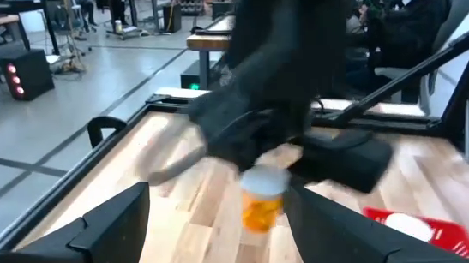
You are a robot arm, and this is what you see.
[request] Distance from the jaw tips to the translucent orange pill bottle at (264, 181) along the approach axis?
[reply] Around 74 millimeters to go.
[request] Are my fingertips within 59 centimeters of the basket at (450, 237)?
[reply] Yes.
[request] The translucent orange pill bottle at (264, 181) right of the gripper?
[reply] Yes.
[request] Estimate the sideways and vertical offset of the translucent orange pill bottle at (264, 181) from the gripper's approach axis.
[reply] Shift 36 millimeters right and 29 millimeters down.
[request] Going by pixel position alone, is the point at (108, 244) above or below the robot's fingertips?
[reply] The point at (108, 244) appears below the robot's fingertips in the photo.
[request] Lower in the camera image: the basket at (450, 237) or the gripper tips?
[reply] In the camera image, the basket at (450, 237) appears lower than the gripper tips.
